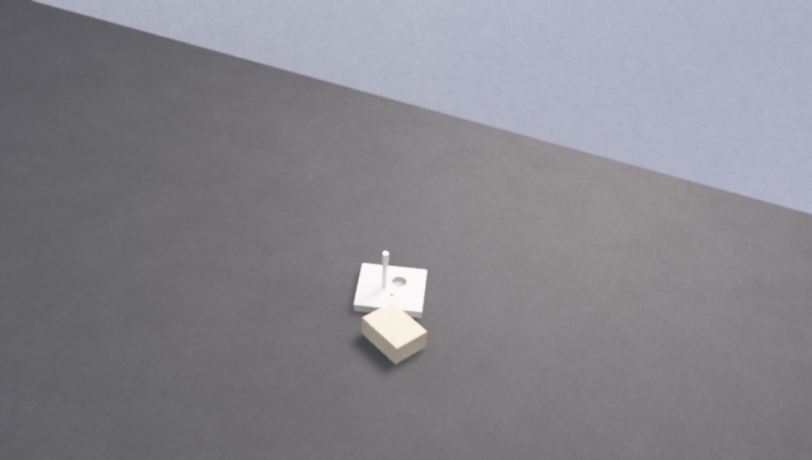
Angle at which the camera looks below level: 38 deg
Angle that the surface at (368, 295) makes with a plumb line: 90 deg
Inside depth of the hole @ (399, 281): 0.8 cm
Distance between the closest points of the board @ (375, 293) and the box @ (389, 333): 0.4 cm
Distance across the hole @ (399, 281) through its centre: 1.7 cm
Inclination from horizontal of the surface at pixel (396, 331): 0 deg
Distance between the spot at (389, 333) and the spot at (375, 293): 7.7 cm
